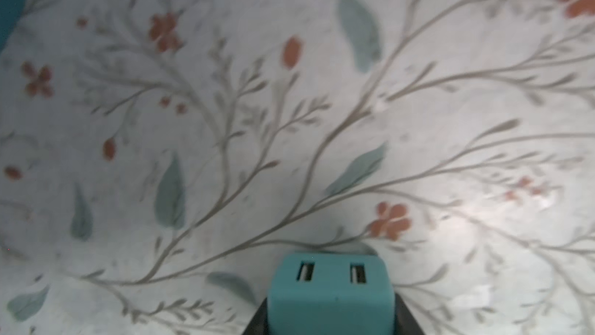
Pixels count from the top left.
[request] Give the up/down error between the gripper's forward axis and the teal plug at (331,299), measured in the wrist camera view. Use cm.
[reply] Up: 2cm.
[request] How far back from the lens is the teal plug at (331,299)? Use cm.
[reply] 8cm.
